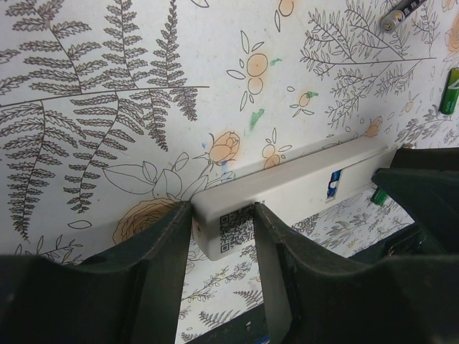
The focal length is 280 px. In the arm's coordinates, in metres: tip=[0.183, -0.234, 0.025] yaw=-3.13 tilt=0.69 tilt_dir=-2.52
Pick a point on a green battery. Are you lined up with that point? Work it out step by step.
Green battery: at (452, 91)
Where the gripper would land, going straight down: (221, 208)
Error right in the picture ~ 0.251 m
Error up in the picture ~ 0.033 m
Picture right, in the arm's axes = (cos(yaw), sin(yaw)) = (cos(-3.13), sin(-3.13)) = (-1.000, -0.012)
Picture up, in the arm's axes = (-sin(yaw), cos(yaw)) = (0.012, -1.000)
Move = error right * picture right + error up * picture up = 0.251 * (-1.000, -0.012) + 0.033 * (0.012, -1.000) = (-0.251, -0.036) m
Goal = tip + move = (0.183, -0.234) + (-0.251, -0.036) = (-0.068, -0.270) m
Length of the move = sqrt((-0.251)**2 + (-0.036)**2) = 0.254 m
Lined up (within 0.02 m)? 0.254 >= 0.02, so no
